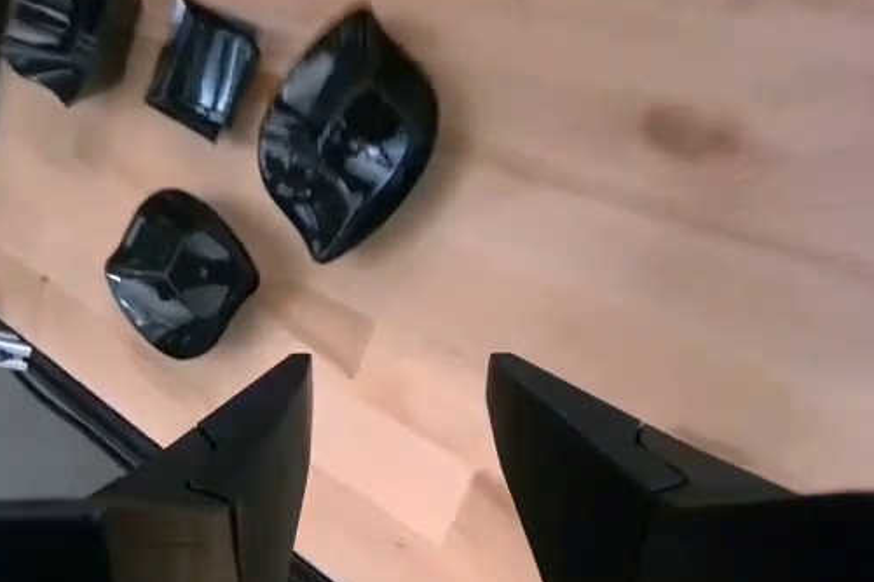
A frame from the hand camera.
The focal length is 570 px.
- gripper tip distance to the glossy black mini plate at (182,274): 21 centimetres
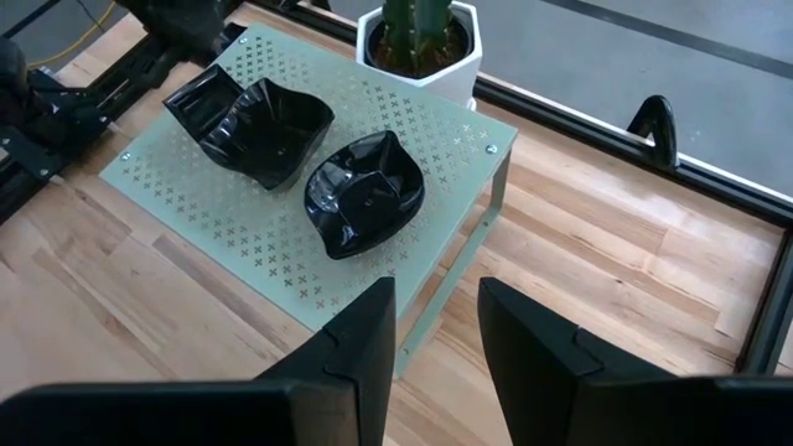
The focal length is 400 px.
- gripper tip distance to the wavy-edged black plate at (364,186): 21 centimetres
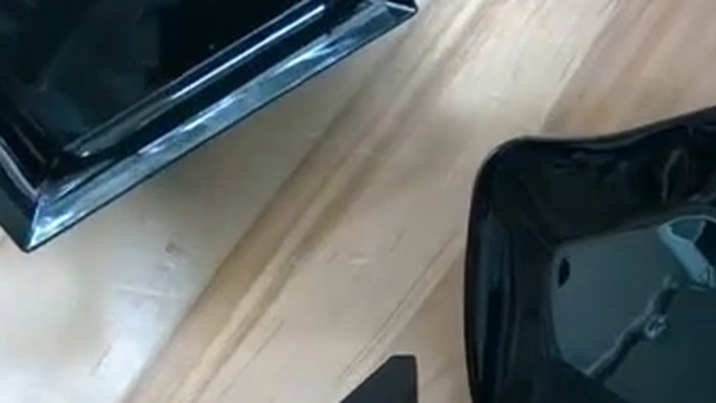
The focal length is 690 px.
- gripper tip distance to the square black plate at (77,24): 8 centimetres
